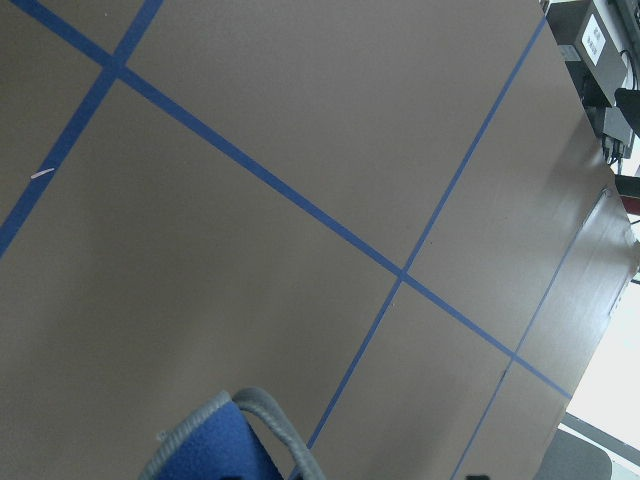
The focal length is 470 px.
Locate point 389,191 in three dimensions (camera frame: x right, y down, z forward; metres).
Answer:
(0.078, -0.058, 0.528)

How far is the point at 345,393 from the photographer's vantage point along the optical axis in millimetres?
576

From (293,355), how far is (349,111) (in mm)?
262

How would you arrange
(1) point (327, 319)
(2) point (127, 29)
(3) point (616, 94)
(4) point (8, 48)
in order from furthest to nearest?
(3) point (616, 94) → (1) point (327, 319) → (2) point (127, 29) → (4) point (8, 48)

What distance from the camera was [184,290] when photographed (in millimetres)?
402

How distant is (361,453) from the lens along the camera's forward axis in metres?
0.632

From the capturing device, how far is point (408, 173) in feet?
1.768

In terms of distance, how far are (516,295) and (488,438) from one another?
0.964ft

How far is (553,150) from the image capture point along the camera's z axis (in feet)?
2.411

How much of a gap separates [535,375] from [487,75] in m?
0.636

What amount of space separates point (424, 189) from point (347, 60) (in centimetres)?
19.2

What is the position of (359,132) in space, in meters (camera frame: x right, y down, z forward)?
(0.040, -0.113, 0.476)

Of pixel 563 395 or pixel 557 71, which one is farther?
pixel 563 395

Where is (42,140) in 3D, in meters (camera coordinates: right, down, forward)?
(-0.184, -0.068, 0.308)

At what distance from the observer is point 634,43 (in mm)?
991

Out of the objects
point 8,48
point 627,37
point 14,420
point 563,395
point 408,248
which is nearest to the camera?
point 8,48

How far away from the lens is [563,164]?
0.766m

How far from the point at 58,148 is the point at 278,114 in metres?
0.178

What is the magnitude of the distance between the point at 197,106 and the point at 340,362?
1.102 feet

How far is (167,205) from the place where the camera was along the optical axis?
372 millimetres

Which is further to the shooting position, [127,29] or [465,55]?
[465,55]

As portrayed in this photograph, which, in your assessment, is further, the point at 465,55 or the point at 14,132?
the point at 465,55

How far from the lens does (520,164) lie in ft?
2.247
